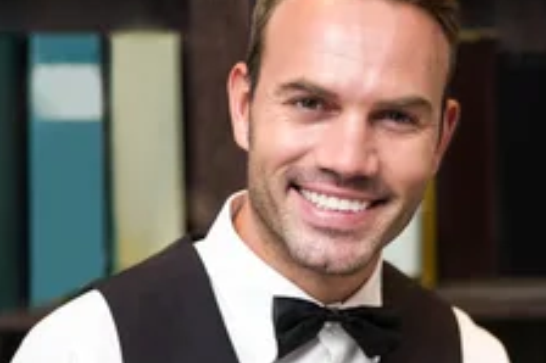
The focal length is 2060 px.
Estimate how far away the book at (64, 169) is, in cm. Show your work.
Edges: (69, 33), (68, 295)
Actual size: about 31.1 cm
Apparent size = sqrt((69 - 68)^2 + (295 - 33)^2) = 262 px
Distance = focal length * actual size / apparent size = 2060 * 31.1 / 262 = 244.5 cm
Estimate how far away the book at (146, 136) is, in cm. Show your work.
Edges: (145, 31), (145, 258)
Actual size: about 26.9 cm
Apparent size = 258 - 31 = 227 px
Distance = focal length * actual size / apparent size = 2060 * 26.9 / 227 = 244.1 cm
